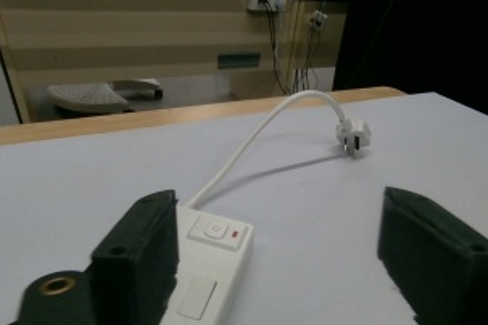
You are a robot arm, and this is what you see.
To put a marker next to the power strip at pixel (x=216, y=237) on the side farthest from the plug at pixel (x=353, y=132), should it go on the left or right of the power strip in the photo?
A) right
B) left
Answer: B
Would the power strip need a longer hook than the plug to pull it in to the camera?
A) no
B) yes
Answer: A
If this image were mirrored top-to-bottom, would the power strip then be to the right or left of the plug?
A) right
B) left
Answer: B
